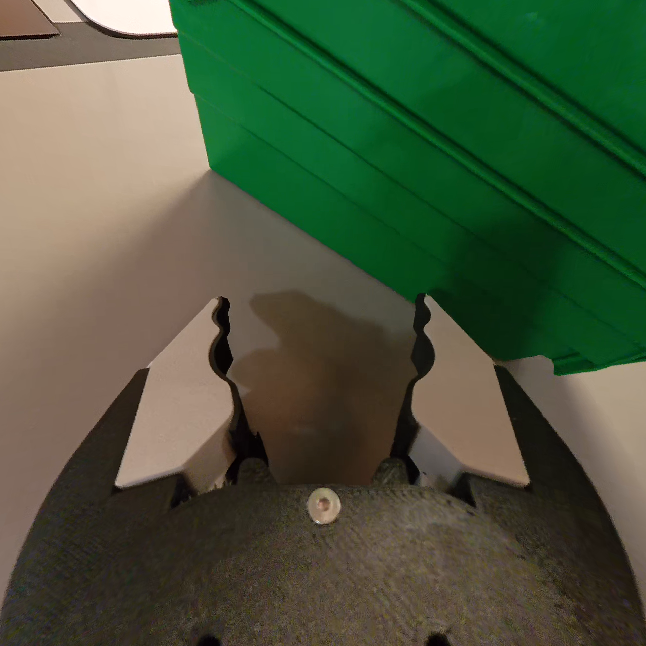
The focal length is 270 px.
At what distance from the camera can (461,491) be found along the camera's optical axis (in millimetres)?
60

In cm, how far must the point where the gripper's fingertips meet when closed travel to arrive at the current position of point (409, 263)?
6.0

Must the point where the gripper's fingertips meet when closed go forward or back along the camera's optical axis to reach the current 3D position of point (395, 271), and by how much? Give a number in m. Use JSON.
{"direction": "forward", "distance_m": 0.030}

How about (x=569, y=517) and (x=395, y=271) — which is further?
(x=395, y=271)

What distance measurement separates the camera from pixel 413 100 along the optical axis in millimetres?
104

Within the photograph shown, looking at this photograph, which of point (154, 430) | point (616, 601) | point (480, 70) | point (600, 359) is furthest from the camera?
point (600, 359)

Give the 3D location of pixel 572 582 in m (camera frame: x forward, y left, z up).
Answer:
(0.044, -0.041, -0.042)

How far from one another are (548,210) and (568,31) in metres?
0.054

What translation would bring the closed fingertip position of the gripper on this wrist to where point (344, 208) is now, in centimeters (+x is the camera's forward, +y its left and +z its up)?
(0.9, -1.2, 5.2)

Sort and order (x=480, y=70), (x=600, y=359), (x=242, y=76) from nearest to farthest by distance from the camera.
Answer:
1. (x=480, y=70)
2. (x=242, y=76)
3. (x=600, y=359)

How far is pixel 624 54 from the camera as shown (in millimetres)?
74

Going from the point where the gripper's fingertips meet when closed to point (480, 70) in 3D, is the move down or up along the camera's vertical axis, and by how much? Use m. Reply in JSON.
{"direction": "up", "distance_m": 0.068}

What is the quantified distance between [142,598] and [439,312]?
11.4cm

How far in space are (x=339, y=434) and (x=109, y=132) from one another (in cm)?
25.0

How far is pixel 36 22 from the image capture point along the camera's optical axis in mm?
204

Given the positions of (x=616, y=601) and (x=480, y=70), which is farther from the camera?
(x=480, y=70)

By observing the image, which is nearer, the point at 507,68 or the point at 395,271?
the point at 507,68

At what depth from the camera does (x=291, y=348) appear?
0.165 m

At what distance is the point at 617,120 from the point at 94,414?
225 millimetres

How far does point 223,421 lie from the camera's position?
70 millimetres

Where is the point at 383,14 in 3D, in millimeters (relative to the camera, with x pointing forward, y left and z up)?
(90, -20, 103)

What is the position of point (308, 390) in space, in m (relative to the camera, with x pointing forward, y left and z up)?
(0.158, 0.009, -0.039)

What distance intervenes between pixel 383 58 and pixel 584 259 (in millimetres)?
116

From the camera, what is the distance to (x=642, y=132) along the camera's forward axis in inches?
3.25

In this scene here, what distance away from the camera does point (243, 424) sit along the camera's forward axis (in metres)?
0.139

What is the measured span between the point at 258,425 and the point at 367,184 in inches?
5.43

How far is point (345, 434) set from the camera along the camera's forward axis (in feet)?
0.507
